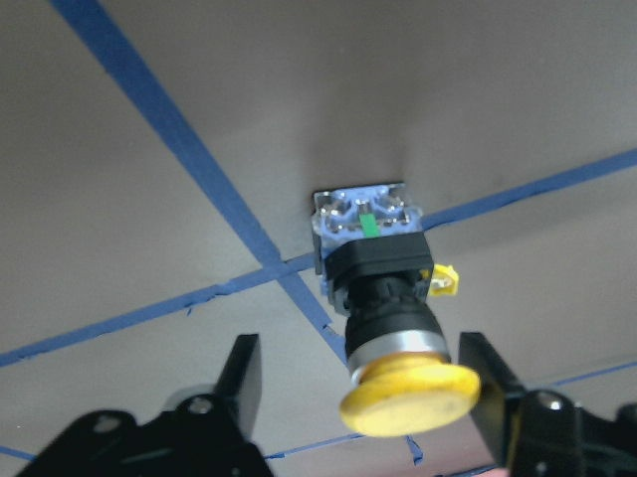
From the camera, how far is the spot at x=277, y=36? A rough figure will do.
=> about 5 inches
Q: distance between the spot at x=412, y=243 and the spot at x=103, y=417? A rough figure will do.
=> about 4 inches
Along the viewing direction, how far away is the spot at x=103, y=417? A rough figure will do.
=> about 4 inches
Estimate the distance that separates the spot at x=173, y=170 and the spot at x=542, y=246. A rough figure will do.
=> about 6 inches
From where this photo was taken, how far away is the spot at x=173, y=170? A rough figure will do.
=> about 6 inches
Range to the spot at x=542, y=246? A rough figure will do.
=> about 8 inches
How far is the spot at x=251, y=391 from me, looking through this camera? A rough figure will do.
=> about 5 inches
